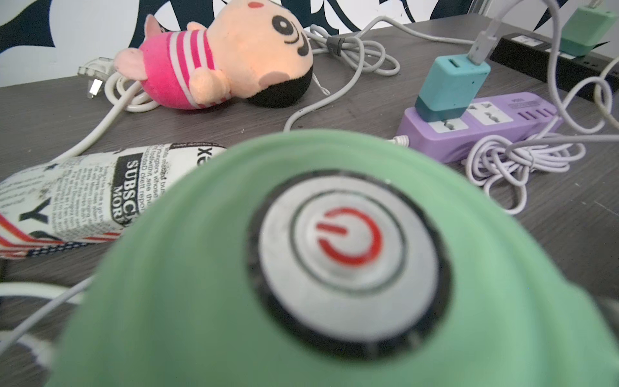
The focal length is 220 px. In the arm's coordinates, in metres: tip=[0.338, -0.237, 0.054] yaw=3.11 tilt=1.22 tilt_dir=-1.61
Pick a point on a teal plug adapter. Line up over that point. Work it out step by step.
Teal plug adapter: at (454, 81)
Going straight down, the gripper lands at: (314, 329)
Gap right in the image ≈ 0.109 m
Gap up in the image ≈ 0.147 m
Image right, in the arm's axes = (cos(yaw), sin(yaw)) = (cos(3.11), sin(3.11)) = (-1.000, 0.032)
Image up, in the arm's axes = (-sin(yaw), cos(yaw)) = (-0.032, -1.000)
Move = gap right * image right + gap up * image up = 0.109 * (-1.000, 0.032) + 0.147 * (-0.032, -1.000) = (-0.114, -0.144) m
Target = tip + move = (0.338, -0.237) + (-0.114, -0.144) = (0.224, -0.381) m
Distance to move = sqrt((-0.114)^2 + (-0.144)^2) = 0.184 m
Lined up before the move (within 0.02 m)? 0.184 >= 0.02, so no
